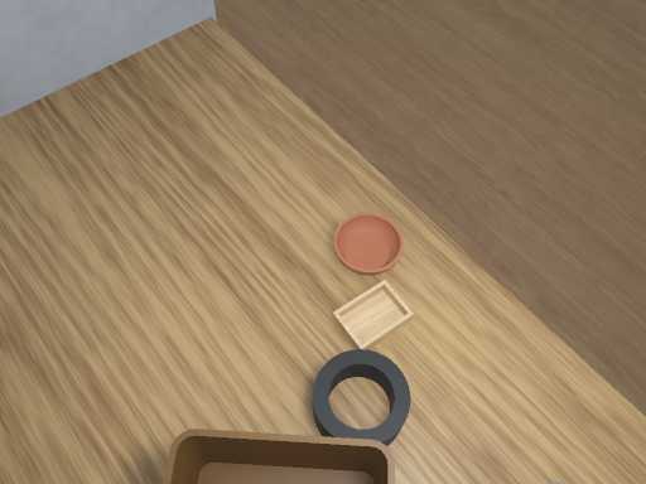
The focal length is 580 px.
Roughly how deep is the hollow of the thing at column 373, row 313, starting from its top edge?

0.7 in

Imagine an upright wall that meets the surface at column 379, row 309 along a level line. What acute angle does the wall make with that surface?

90°

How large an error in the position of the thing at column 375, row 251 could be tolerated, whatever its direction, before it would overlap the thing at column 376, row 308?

0.4 in

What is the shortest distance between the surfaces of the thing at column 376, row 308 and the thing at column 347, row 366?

0.4 in

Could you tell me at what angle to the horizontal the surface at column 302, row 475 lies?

0°

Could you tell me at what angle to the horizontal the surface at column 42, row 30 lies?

90°

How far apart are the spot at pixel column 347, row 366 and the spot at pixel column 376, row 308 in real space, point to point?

4.4 in

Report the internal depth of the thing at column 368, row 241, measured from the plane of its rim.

1.0 in

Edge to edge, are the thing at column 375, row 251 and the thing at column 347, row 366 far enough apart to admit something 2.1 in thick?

Yes

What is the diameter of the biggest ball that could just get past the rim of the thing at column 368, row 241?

3.4 in

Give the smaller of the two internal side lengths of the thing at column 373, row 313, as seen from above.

2.0 in

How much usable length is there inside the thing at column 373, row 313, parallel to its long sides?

3.0 in

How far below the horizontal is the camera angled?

59°

